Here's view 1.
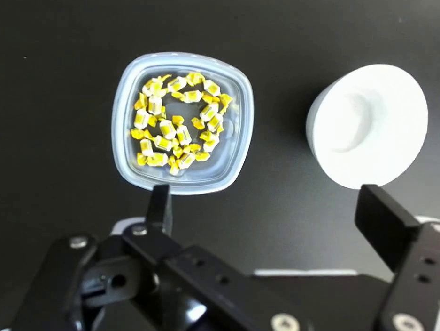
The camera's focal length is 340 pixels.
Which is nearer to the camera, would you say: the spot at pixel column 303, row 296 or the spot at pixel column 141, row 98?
the spot at pixel column 303, row 296
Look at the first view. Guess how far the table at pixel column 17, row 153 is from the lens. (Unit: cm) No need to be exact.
approx. 44 cm
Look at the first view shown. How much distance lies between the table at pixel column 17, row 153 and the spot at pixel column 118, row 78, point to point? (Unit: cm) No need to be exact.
approx. 17 cm
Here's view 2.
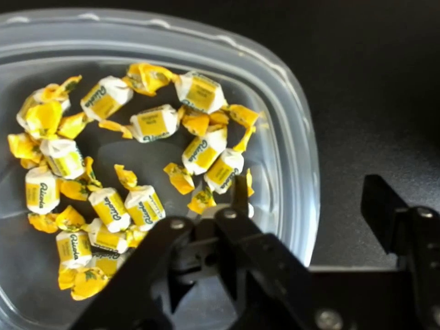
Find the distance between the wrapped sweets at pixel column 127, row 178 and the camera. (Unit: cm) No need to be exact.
approx. 18 cm
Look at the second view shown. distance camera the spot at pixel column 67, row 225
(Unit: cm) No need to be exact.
approx. 20 cm
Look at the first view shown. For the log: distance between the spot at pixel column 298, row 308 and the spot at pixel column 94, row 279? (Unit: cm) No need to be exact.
approx. 7 cm
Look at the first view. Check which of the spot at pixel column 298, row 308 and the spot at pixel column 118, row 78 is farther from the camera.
the spot at pixel column 118, row 78
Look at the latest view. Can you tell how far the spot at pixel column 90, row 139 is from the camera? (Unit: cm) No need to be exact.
approx. 19 cm
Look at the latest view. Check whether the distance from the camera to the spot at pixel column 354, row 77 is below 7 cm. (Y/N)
N
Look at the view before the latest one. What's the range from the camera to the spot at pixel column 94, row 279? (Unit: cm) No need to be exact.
approx. 11 cm
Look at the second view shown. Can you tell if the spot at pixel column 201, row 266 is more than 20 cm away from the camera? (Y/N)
N
